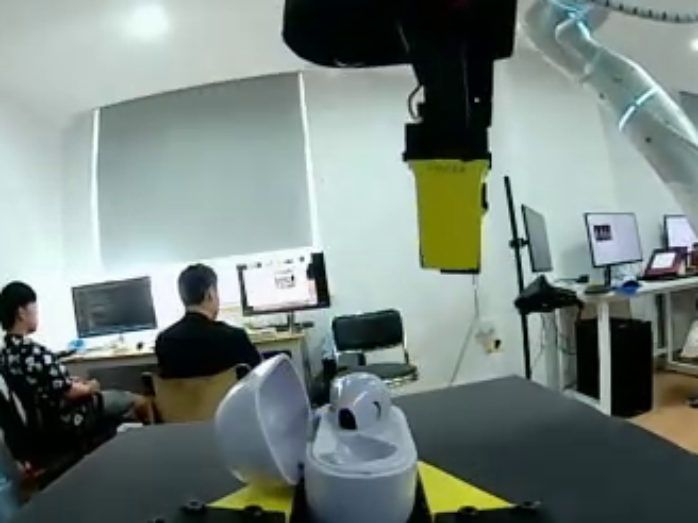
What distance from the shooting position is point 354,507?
0.084m

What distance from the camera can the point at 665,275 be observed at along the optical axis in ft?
7.360

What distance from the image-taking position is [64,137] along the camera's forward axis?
2897 millimetres

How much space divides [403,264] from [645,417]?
1.793m

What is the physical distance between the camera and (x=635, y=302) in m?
2.821

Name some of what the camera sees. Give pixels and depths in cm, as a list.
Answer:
- case (356, 470): 8.7 cm

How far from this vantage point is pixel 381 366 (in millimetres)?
1942

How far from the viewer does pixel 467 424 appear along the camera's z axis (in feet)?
1.690

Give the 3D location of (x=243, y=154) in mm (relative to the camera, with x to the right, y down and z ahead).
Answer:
(-715, -738, 2945)

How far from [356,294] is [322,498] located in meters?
2.839

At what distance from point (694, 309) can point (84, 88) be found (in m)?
4.811

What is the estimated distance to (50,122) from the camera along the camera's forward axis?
106.42 inches

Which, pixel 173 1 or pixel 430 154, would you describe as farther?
pixel 173 1

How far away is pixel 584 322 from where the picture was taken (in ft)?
7.927

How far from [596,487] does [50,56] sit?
3003mm

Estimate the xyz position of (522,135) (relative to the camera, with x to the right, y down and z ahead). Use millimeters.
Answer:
(1207, -907, 2905)

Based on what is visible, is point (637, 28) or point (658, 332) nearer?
point (637, 28)

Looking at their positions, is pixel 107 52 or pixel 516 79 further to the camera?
pixel 516 79
